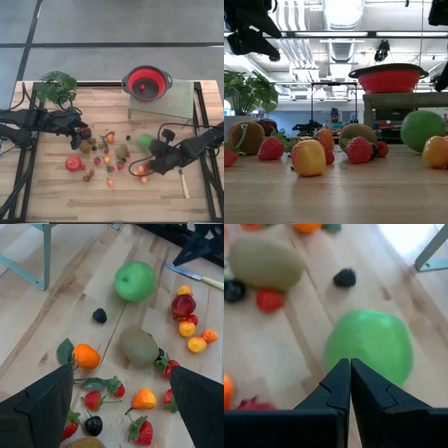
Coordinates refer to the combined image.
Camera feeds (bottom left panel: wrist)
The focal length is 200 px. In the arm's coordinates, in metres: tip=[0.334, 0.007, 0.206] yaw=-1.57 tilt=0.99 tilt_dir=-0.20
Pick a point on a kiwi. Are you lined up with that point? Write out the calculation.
Kiwi: pixel (139, 345)
Where the gripper would land if lowered straight down: (71, 432)
Gap right in the picture ≈ 0.090 m
Gap up in the picture ≈ 0.126 m
Picture right, in the arm's axes = (cos(yaw), sin(yaw)) = (cos(-1.57), sin(-1.57)) = (0.001, -1.000)
Picture up, in the arm's axes = (-sin(yaw), cos(yaw)) = (1.000, 0.001)
Move = gap right × picture right + gap up × picture up = 0.090 × (0.001, -1.000) + 0.126 × (1.000, 0.001) = (0.126, -0.090) m
Goal = tip + move = (0.334, 0.007) + (0.126, -0.090) = (0.460, -0.083) m
Length of the move = √(0.126² + (-0.090)²) = 0.155 m
Lined up (within 0.02 m)? 0.155 ≥ 0.02, so no
